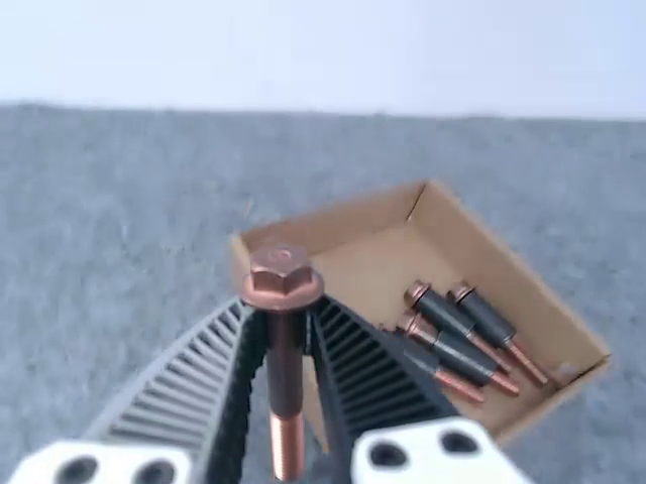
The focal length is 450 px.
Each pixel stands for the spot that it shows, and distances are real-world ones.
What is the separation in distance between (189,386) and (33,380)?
185 millimetres

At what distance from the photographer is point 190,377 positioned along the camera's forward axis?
8.9 cm

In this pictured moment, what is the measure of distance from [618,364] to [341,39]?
32.6cm

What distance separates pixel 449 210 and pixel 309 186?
0.114 m

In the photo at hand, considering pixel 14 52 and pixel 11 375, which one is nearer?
pixel 11 375

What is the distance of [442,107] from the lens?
1.554 ft

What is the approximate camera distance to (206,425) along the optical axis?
7.8 centimetres

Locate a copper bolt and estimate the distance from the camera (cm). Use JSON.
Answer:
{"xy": [284, 353], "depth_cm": 11.9}

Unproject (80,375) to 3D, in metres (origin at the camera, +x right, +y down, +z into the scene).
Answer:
(-0.122, 0.066, 0.230)

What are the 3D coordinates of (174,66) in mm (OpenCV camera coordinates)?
(-125, -151, 385)

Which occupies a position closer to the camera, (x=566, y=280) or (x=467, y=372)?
(x=467, y=372)

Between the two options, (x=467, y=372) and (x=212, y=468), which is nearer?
(x=212, y=468)

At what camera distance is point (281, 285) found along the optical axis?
110 millimetres

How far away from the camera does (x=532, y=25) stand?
428 mm

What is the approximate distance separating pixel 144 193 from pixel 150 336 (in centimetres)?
12.4

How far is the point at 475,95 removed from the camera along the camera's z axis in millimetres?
472

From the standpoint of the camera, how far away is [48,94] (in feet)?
1.245

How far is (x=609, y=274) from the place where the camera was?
1.127 feet
